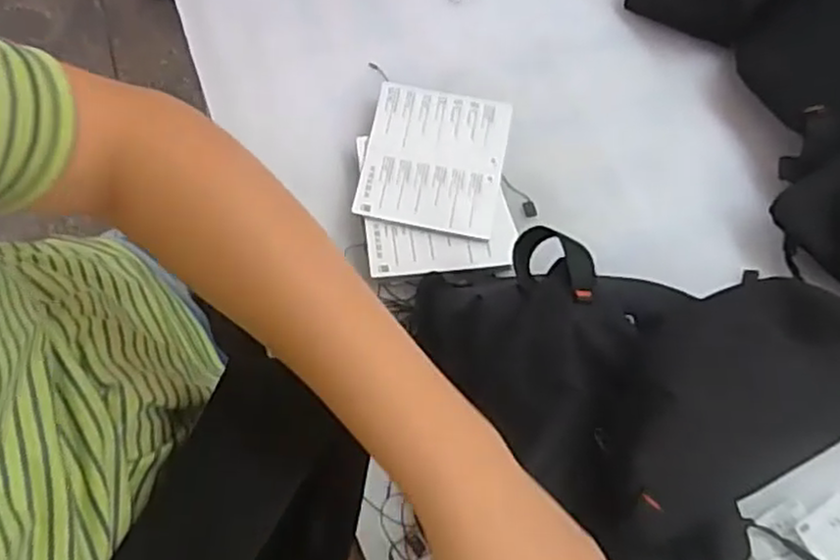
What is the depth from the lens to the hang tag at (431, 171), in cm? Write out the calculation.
Edge pixels: (362, 152), (502, 178)
True size across the view: about 9.4 cm
Size in pixels = sqrt((502 - 362)^2 + (178 - 152)^2) = 142 px
Focal length: about 700 px
Depth = focal length * true size / size in pixels = 700 * 9.4 / 142 = 46.3 cm
